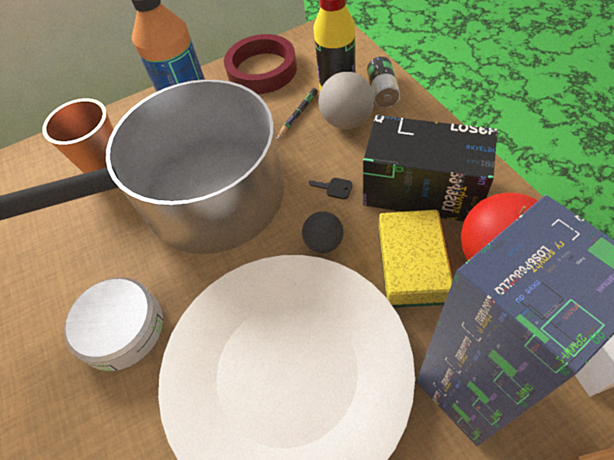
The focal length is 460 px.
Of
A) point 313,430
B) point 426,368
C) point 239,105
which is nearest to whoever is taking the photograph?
point 426,368

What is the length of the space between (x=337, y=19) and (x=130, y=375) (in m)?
0.433

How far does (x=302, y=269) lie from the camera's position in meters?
0.459

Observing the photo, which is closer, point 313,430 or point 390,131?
point 313,430

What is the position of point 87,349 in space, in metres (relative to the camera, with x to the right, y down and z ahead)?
(-0.197, 0.107, 0.414)

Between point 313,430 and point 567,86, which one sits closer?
point 313,430

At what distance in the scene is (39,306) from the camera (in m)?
0.484

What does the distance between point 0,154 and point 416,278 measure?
56.5 centimetres

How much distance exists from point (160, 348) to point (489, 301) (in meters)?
0.330

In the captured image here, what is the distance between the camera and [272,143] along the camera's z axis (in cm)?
45.7

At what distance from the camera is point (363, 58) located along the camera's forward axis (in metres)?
0.650

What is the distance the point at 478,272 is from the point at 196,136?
16.91 inches

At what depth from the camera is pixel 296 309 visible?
449 millimetres

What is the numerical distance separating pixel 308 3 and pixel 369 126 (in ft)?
5.154

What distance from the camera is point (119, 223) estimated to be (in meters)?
0.534

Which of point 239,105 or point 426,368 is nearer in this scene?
point 426,368

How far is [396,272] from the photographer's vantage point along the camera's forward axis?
1.404 ft

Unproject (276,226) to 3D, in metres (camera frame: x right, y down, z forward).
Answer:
(-0.033, -0.003, 0.509)

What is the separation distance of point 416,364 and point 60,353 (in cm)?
34.1

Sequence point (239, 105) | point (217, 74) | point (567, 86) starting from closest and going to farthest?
1. point (239, 105)
2. point (217, 74)
3. point (567, 86)

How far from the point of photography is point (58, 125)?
1.743ft

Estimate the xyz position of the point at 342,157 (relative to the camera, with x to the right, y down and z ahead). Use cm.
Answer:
(4.3, -8.8, 55.4)

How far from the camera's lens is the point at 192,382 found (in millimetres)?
412
